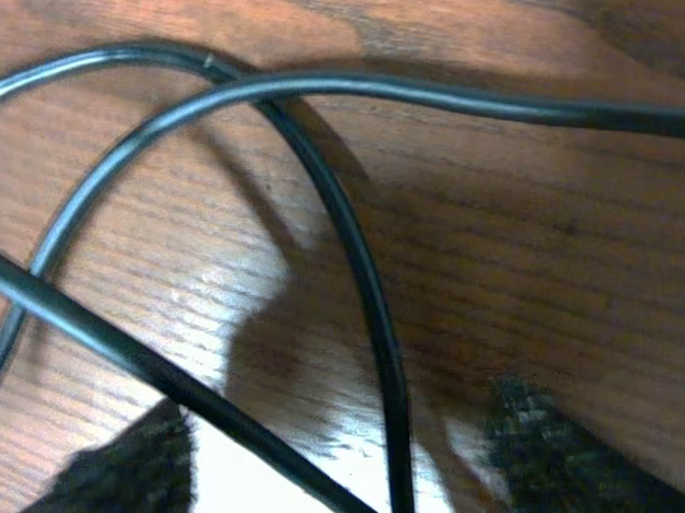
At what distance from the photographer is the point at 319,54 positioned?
9.6 cm

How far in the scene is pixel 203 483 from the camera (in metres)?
0.111

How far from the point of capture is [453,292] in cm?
9.6

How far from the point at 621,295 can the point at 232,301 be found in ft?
0.251

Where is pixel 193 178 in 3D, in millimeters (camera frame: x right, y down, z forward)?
(-32, -17, 104)

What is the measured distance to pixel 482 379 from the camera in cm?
9.7

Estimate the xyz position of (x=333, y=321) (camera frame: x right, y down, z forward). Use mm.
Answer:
(-2, 13, 101)

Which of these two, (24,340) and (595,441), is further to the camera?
(24,340)

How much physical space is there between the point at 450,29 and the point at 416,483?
9.1cm

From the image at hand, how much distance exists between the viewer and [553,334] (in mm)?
94

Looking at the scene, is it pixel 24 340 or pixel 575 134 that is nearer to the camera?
pixel 575 134

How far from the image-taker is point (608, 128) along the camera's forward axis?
0.287 feet

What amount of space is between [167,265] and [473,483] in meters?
0.079

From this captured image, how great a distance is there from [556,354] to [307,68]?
0.074 meters

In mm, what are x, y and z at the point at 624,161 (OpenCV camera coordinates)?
(50, -17, 88)

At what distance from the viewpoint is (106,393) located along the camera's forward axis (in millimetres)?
114

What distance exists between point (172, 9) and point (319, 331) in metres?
0.074

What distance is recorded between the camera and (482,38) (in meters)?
0.090

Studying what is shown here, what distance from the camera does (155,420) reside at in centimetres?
8.4

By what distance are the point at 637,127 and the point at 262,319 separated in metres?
0.080

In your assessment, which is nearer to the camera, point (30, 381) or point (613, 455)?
point (613, 455)
